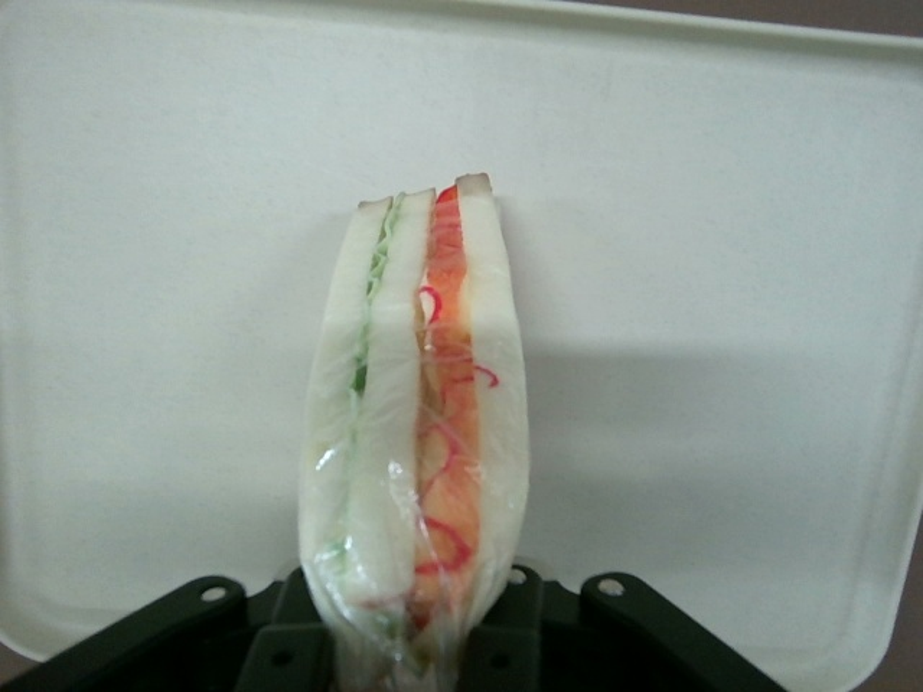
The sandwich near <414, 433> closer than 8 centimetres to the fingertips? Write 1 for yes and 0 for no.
1
